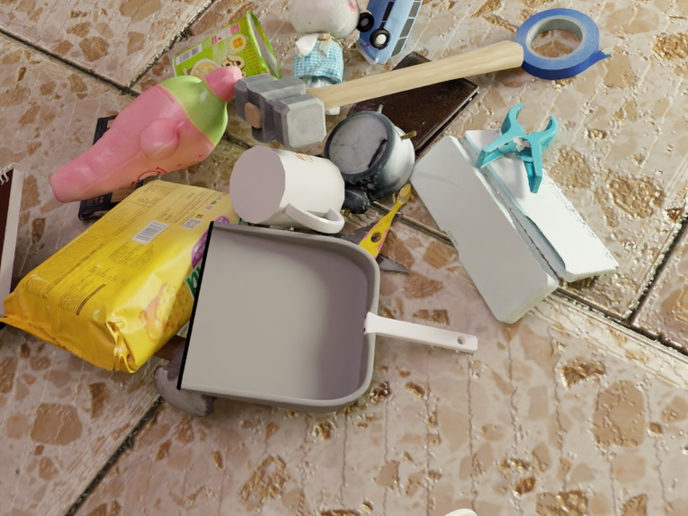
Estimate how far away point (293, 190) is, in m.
0.77
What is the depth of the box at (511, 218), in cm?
80.3
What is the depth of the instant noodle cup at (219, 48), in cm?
98.8
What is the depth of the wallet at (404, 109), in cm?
91.8
